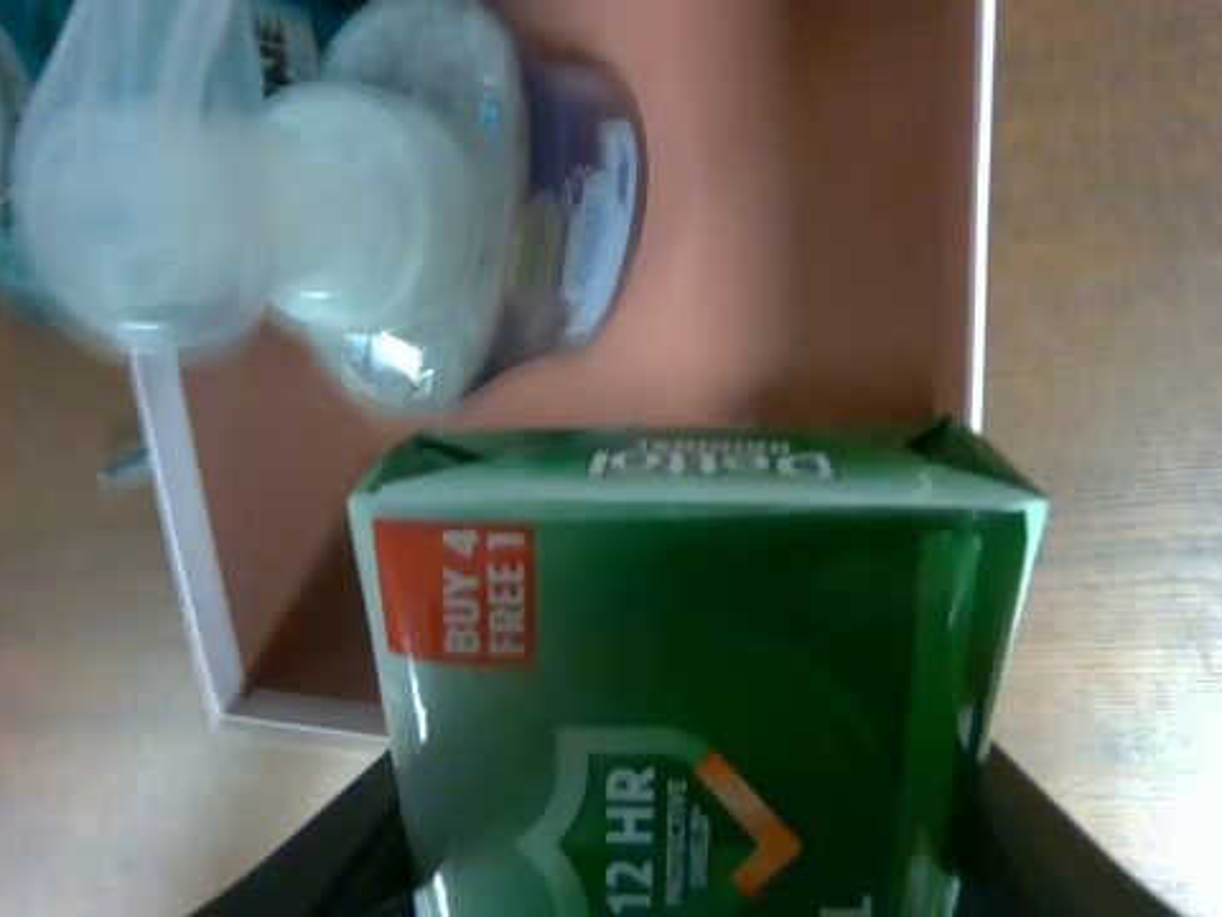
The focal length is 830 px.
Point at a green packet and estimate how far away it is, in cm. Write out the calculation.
Pixel: (693, 612)
Endpoints: (379, 681), (1000, 666)
Apparent size = √((1000 − 379)² + (681 − 666)²) = 621 px
Real size ≈ 4.8 cm
Depth = focal length × real size ÷ apparent size = 830 × 4.8 ÷ 621 = 6.4 cm
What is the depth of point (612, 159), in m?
0.207
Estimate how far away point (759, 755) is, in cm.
6.4
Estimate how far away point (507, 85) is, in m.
0.156
